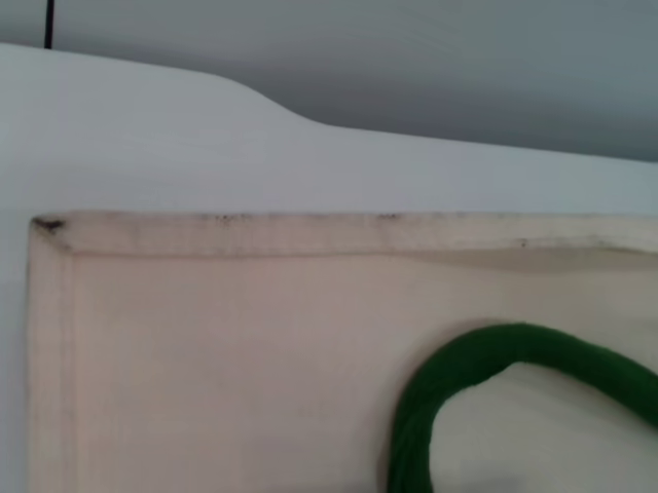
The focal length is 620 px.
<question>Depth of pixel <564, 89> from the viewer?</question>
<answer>About 337 mm.</answer>
